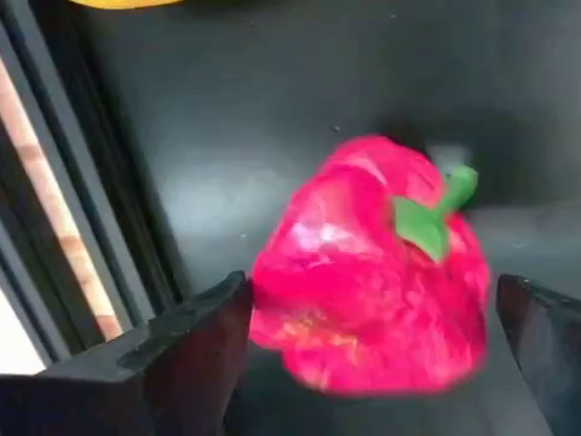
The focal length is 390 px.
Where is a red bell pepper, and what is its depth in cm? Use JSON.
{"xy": [367, 271], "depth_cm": 9.7}
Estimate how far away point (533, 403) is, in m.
0.173
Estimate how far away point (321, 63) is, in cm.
13.4
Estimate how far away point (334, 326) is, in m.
0.103
